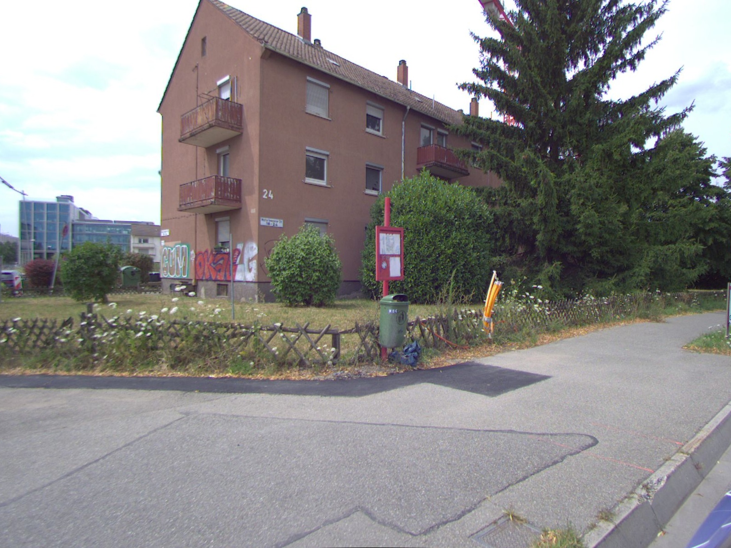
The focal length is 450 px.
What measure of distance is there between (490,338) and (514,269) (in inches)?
411

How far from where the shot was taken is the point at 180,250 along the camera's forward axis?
21.6 metres

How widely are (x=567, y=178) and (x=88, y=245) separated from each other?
56.5ft

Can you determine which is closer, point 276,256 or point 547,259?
point 276,256

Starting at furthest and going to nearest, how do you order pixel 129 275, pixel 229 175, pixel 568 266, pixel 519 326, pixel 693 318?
pixel 129 275 → pixel 568 266 → pixel 229 175 → pixel 693 318 → pixel 519 326

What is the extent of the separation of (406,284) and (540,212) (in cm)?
554

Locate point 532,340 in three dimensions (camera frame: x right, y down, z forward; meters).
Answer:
(3.24, 1.24, 8.70)

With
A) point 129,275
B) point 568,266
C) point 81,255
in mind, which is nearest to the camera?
point 81,255

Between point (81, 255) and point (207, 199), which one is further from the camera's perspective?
point (207, 199)

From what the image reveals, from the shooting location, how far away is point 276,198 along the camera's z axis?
682 inches

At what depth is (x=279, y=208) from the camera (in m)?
17.4

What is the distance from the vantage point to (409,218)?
16.4 m

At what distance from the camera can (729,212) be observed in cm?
3224

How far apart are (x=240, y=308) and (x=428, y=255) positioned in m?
6.65

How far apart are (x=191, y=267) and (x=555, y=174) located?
52.2ft

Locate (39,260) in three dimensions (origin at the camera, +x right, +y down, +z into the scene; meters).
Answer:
(-18.47, -0.73, 26.16)

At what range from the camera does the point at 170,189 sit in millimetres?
22504

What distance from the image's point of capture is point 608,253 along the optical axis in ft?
55.6

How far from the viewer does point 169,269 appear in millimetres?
22637

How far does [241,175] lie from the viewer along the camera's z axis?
1773cm

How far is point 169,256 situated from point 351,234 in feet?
30.7

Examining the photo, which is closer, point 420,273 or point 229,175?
point 420,273

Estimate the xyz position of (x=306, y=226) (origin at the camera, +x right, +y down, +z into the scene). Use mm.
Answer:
(-1957, -1518, 15073)
